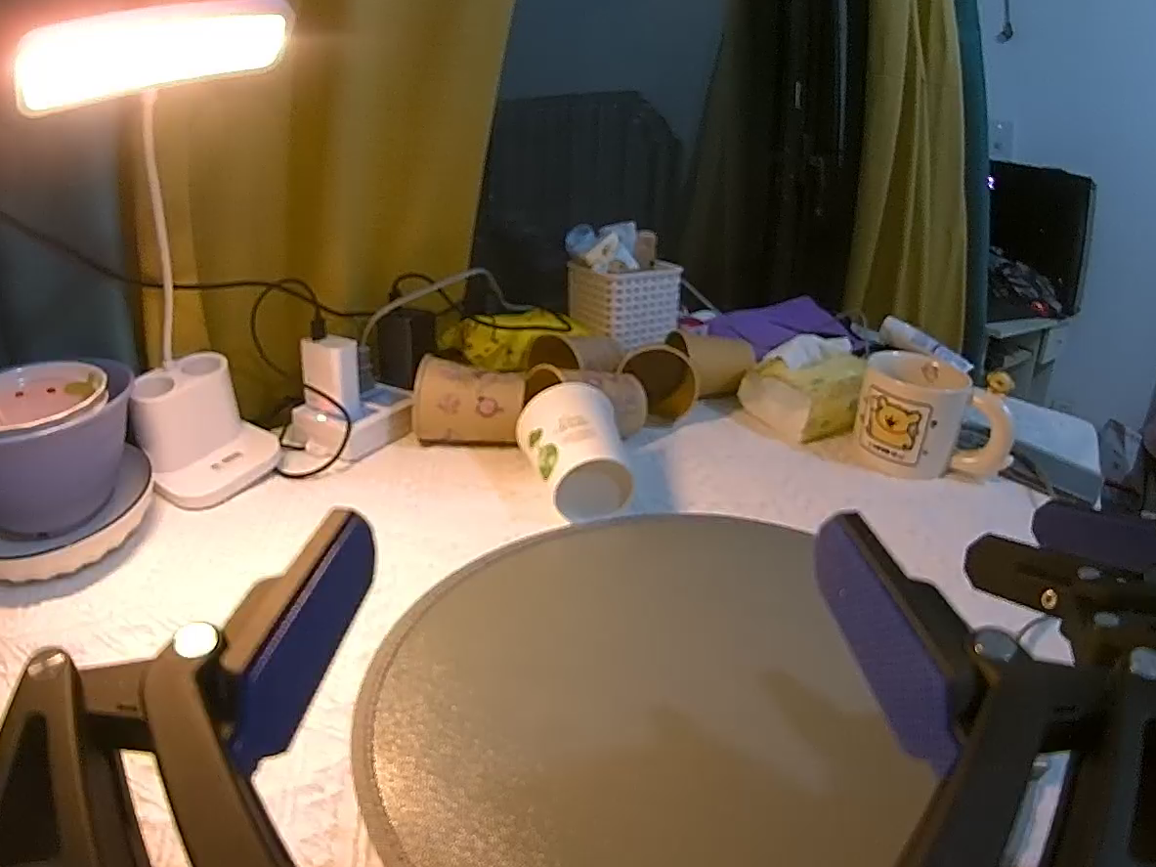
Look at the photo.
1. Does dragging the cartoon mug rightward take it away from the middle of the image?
yes
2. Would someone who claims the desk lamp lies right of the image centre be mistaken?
yes
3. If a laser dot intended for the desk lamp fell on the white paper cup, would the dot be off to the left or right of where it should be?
right
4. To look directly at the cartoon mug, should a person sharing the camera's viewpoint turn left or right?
right
